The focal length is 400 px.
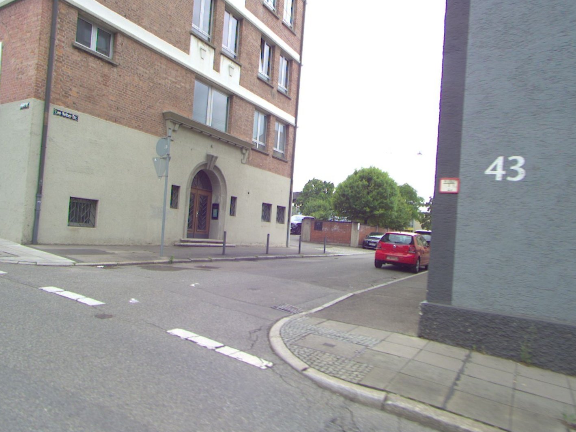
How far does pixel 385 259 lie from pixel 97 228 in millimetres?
10251

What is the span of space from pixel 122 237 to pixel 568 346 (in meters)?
13.0

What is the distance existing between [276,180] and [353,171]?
17.9 m

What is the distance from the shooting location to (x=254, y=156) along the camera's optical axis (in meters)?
20.7

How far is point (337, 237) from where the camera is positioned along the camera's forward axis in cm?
3200

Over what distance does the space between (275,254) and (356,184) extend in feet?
66.3

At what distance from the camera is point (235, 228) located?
19543mm

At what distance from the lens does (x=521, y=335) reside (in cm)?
493

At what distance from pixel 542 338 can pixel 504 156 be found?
222cm

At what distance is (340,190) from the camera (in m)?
37.8

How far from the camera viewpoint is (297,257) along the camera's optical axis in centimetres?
1876

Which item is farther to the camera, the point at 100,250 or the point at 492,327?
the point at 100,250

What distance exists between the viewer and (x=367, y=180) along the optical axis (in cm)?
3741

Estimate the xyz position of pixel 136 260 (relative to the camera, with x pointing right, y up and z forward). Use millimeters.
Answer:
(-4307, -1203, 11258)

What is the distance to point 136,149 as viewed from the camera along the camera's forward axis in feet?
47.1

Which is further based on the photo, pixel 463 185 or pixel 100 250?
pixel 100 250

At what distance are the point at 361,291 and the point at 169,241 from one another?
30.7 feet

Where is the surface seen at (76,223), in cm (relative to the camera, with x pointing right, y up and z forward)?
(-774, -26, 1453)

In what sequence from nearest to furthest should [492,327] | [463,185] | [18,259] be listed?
[492,327], [463,185], [18,259]

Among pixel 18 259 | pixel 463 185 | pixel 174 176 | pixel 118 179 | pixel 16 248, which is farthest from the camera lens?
pixel 174 176

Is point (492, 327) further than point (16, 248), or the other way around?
point (16, 248)

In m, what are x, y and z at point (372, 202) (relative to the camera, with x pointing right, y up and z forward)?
(7.74, 1.18, 36.84)

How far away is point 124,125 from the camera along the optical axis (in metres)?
13.9
